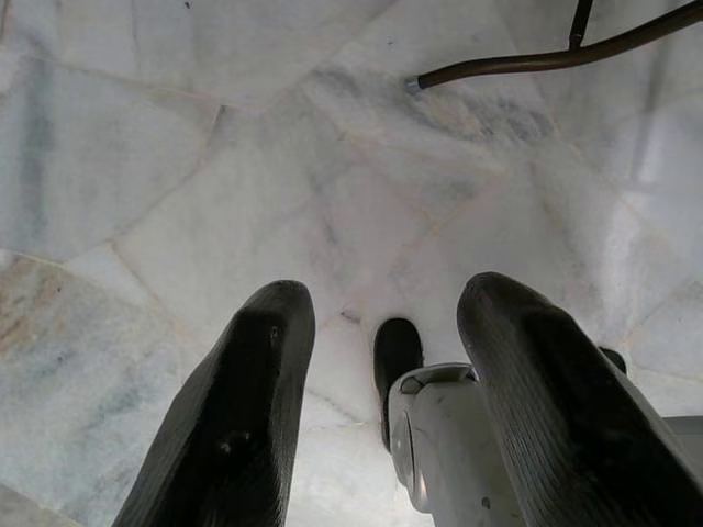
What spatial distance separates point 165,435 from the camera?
0.205 ft

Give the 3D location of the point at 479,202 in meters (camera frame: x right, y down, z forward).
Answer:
(0.191, -0.095, 0.691)

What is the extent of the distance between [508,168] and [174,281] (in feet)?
1.796

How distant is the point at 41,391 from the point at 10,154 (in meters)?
0.383

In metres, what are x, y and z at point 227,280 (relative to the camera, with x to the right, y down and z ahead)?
(-0.197, 0.025, 0.686)

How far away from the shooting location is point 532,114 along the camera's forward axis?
70.5cm

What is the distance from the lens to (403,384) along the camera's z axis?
43.7cm

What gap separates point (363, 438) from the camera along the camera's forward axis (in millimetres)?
660

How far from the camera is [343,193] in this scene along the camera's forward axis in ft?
2.281

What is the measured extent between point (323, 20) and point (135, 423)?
27.57 inches

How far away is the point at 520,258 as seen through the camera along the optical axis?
2.244 feet

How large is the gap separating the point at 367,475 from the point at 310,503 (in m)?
0.093

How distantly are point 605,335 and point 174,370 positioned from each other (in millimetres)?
657

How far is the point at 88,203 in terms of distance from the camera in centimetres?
70.4

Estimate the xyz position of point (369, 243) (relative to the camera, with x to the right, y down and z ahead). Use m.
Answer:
(0.021, -0.032, 0.687)

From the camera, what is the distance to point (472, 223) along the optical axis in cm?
68.8

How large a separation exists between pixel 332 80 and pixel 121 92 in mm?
345

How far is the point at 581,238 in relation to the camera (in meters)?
0.687
